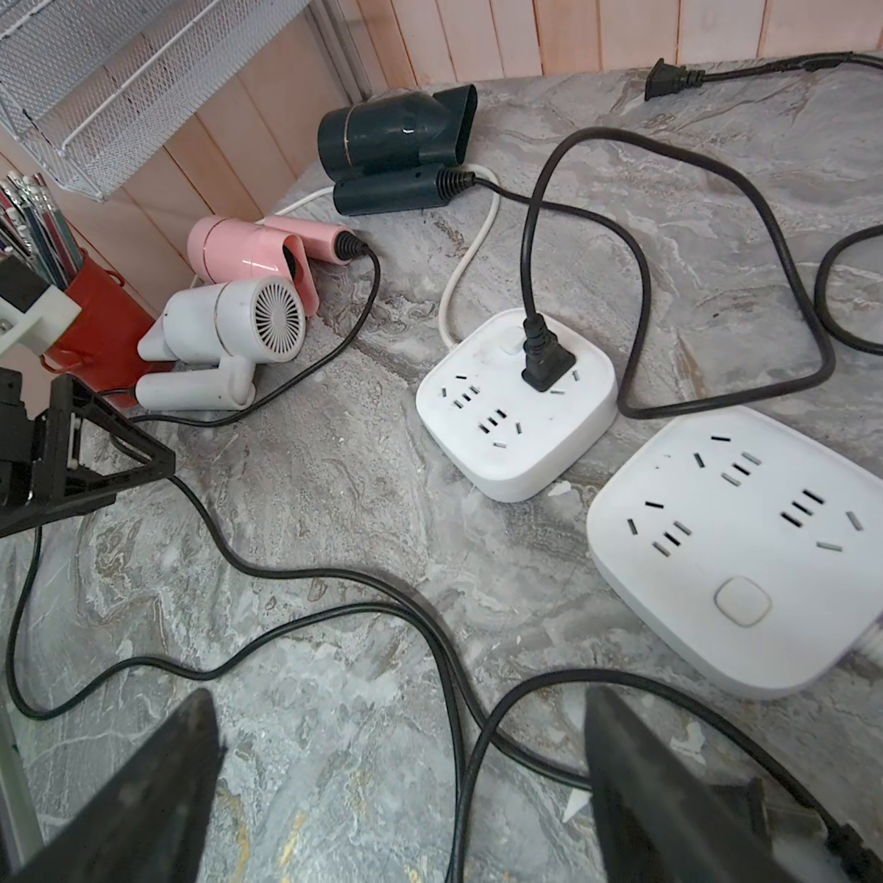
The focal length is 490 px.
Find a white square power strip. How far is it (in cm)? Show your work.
Pixel: (753, 544)
Endpoints: (665, 640), (829, 449)
Span in pixels = √((829 - 665)² + (640 - 449)²) = 252 px
Real span ≈ 10.1 cm
Distance from the camera = focal length × real span / span in pixels = 490 × 10.1 / 252 = 19.6 cm
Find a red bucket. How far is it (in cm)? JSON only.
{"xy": [96, 347], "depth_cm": 45.1}
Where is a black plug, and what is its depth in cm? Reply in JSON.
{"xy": [547, 357], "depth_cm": 26.5}
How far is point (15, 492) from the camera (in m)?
0.23
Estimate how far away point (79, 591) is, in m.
0.40
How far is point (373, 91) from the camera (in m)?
0.74
